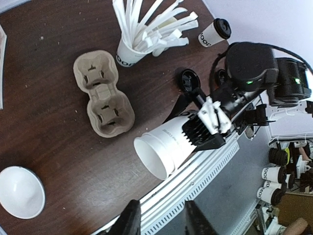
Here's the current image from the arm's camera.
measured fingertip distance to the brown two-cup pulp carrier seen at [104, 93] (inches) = 12.8
